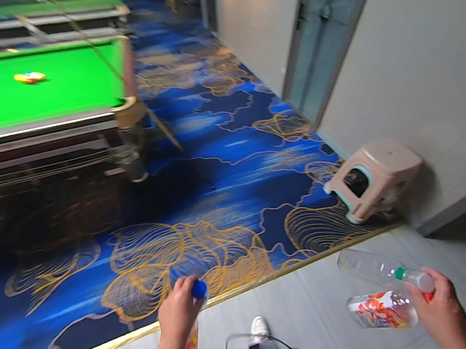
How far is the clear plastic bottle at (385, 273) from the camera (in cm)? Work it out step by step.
Endpoints: (337, 258), (434, 284)
Actual size ≈ 26.8 cm
Size in pixels = √((434 - 337)² + (284 - 258)²) = 100 px
Focal length ≈ 200 px
Distance = focal length · actual size / size in pixels = 200 · 26.8 / 100 = 53.6 cm
